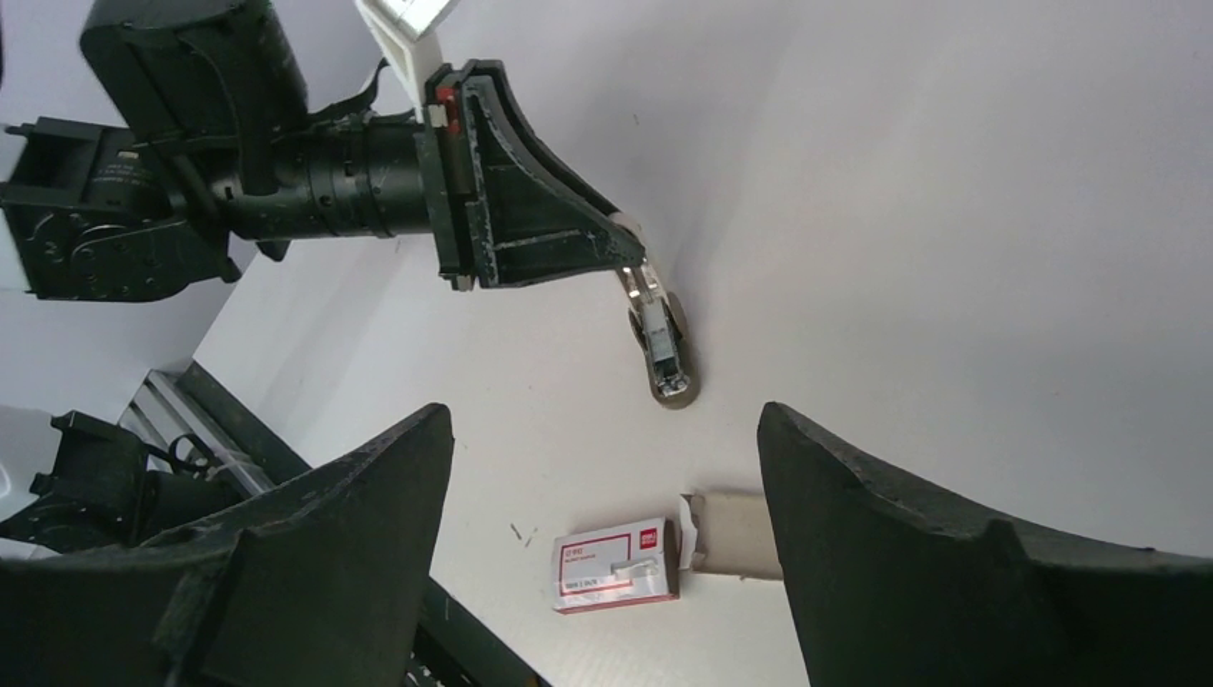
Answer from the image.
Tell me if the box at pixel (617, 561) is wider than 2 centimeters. Yes.
